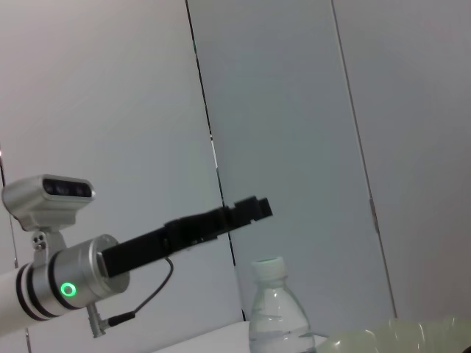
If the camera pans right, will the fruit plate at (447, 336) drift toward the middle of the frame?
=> yes
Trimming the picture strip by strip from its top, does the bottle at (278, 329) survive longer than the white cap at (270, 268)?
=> yes
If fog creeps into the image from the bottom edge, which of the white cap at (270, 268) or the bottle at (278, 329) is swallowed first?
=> the bottle
